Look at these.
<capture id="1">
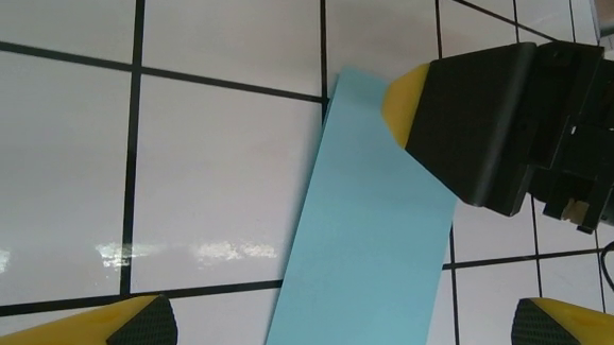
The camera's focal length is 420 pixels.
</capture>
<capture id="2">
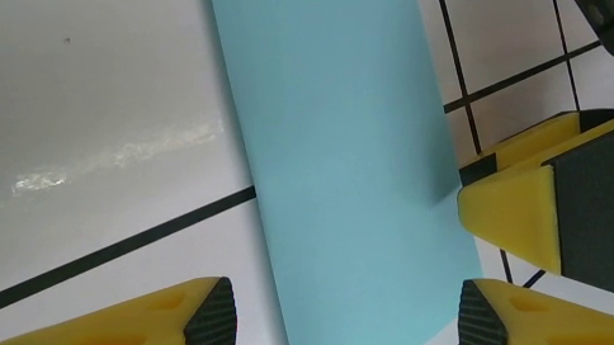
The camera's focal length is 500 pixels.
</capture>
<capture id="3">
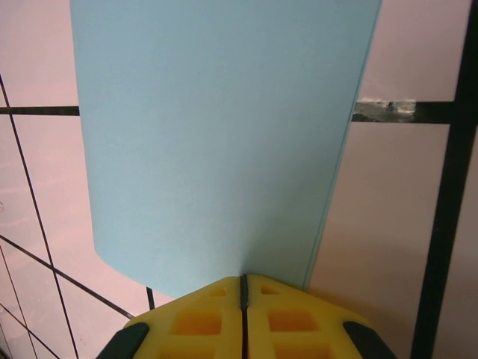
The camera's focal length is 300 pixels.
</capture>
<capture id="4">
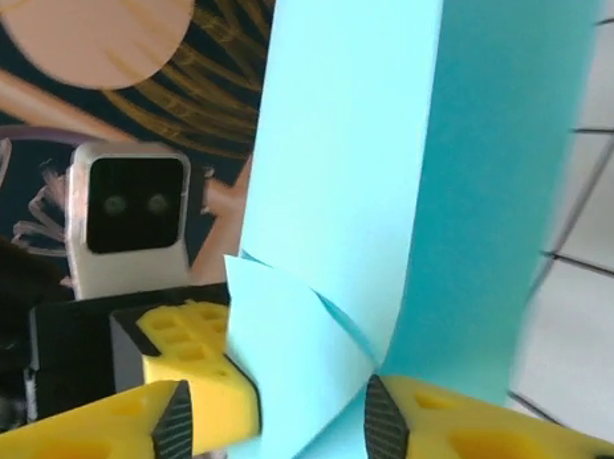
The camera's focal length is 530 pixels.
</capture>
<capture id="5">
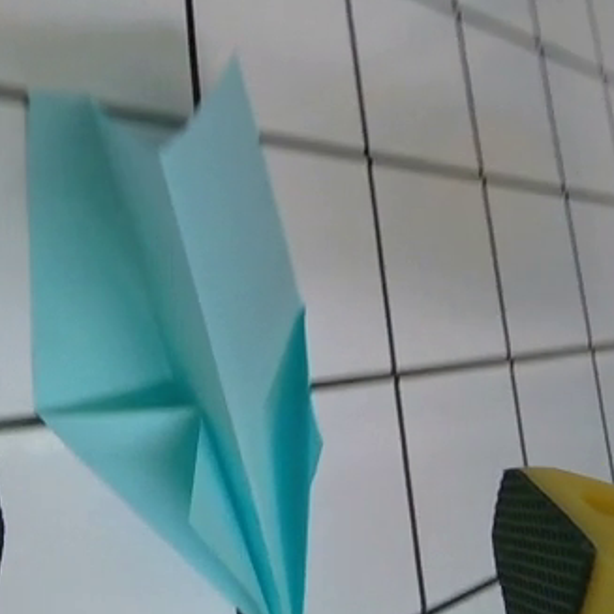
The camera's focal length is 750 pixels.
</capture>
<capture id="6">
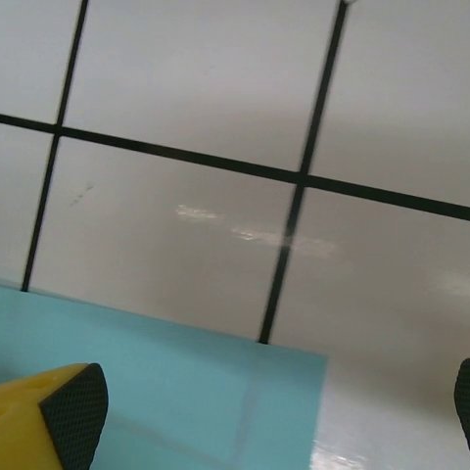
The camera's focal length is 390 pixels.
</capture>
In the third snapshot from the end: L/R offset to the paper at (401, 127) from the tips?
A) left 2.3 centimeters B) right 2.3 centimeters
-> B) right 2.3 centimeters
